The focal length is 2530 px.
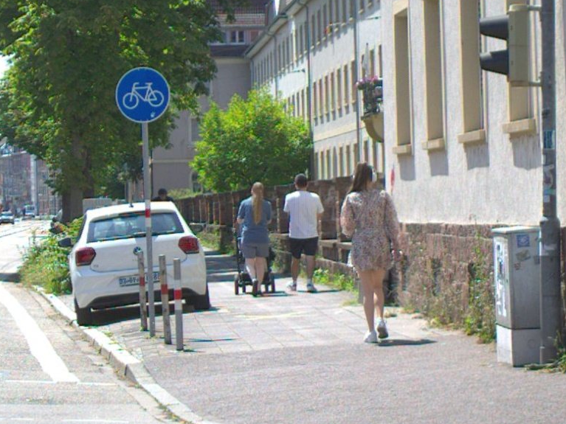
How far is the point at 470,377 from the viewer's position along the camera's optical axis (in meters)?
19.6

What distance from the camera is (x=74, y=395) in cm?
2071

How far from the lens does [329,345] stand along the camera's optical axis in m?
23.9

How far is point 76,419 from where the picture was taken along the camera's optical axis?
18328 mm

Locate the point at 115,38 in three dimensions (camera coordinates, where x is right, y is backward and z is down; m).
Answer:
(-3.23, -48.73, -3.33)

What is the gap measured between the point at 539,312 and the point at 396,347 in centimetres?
350

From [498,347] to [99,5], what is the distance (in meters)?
25.6

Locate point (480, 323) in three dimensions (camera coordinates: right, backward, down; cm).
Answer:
(195, -2513, 109)

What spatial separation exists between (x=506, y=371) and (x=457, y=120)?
314 inches

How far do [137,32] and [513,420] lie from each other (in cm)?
3101

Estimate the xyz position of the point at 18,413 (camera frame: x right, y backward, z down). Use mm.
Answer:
(-1955, -18605, 1478)

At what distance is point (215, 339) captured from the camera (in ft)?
85.1

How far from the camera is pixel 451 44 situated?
27475 millimetres

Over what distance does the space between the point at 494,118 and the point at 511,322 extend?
2.80 metres

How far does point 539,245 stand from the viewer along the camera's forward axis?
65.6 ft

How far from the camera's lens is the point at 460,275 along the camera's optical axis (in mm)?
25553

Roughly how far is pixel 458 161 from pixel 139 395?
713 centimetres

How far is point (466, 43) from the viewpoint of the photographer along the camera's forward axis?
26.0 metres
